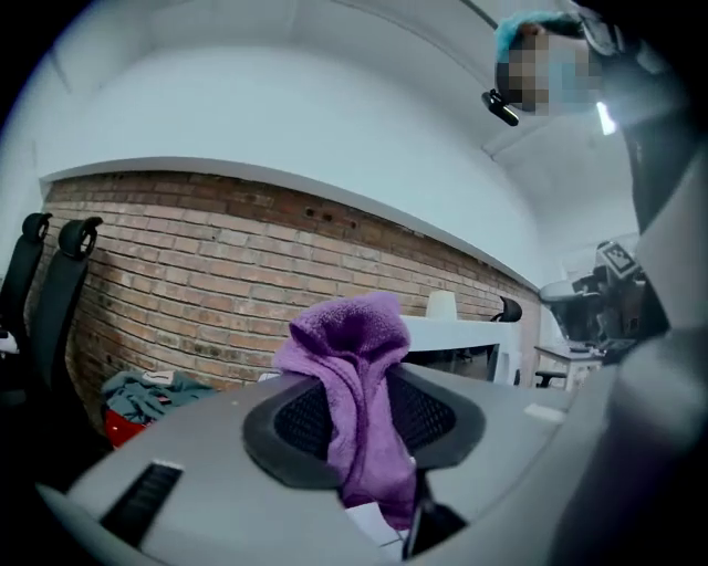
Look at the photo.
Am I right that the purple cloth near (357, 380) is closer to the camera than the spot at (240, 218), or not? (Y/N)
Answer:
Y
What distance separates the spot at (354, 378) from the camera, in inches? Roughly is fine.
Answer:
4 in
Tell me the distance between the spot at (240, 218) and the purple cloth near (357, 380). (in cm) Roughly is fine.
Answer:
70 cm
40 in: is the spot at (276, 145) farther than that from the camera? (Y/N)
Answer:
N
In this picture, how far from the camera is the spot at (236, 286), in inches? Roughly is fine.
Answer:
20 in
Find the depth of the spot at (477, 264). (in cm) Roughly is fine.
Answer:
105 cm
